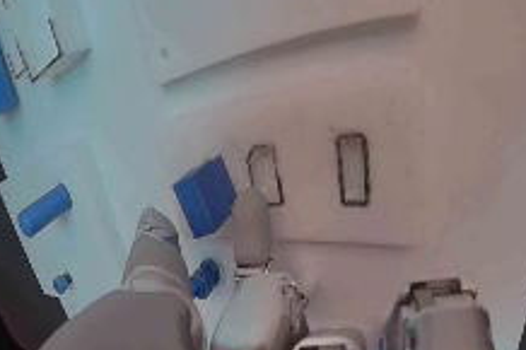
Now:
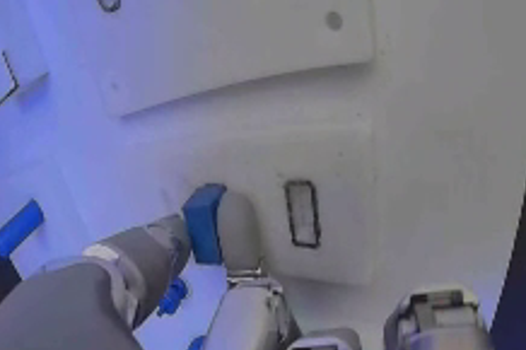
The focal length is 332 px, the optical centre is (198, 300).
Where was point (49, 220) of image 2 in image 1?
[76, 205]
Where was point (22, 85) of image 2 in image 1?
[65, 56]
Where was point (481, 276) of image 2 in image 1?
[523, 228]
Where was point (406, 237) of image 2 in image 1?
[452, 192]
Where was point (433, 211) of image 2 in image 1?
[476, 162]
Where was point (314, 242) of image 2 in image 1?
[364, 200]
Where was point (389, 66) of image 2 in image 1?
[432, 22]
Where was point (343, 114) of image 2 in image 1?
[391, 68]
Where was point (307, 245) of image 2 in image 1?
[356, 203]
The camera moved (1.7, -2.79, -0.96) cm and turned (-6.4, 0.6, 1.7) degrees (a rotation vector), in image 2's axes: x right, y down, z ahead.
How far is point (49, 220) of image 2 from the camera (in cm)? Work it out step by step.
In image 1: (76, 205)
Lens distortion: too large to triangulate
Depth ≈ 22.1 cm
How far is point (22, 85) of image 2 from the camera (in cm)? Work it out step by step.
In image 1: (65, 56)
Lens distortion: too large to triangulate
Depth ≈ 14.4 cm
